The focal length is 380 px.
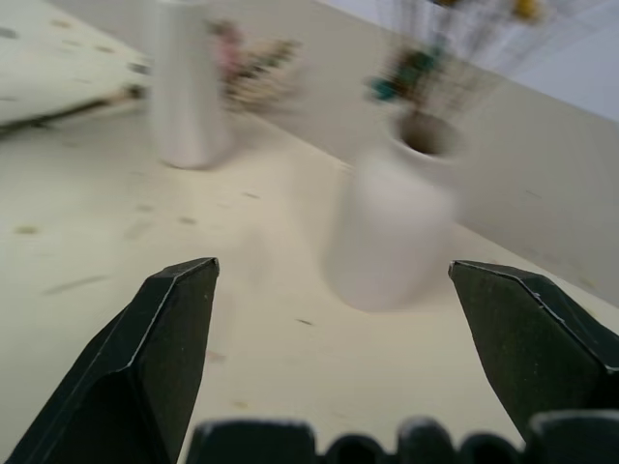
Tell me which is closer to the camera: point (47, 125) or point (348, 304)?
point (348, 304)

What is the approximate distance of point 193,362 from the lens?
8.2 centimetres

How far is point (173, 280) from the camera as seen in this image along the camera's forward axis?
0.075 m

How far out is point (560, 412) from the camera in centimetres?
6.5

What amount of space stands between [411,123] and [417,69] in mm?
31

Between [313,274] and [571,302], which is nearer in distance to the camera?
[571,302]

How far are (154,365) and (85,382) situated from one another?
1.0 cm

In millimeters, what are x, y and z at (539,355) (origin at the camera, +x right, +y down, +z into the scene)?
(43, 23, 70)

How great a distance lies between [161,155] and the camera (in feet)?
1.209

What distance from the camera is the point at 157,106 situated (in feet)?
1.086

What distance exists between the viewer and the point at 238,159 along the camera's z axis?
0.397m

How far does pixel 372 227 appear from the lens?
245 mm

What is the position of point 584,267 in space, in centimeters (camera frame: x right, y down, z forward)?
(28.3, 3.7, 38.2)

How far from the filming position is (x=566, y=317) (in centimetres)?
6.6

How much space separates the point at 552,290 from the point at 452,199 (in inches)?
6.09

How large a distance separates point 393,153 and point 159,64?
20.4cm

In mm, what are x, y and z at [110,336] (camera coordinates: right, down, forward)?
(-32, 18, 63)

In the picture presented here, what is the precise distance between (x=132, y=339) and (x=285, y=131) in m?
0.402

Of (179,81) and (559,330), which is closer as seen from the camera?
(559,330)

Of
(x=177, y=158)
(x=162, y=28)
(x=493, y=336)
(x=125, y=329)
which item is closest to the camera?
(x=125, y=329)

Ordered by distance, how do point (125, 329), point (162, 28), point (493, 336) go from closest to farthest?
point (125, 329) < point (493, 336) < point (162, 28)

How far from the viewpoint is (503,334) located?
0.265ft

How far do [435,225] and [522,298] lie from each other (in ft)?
0.512
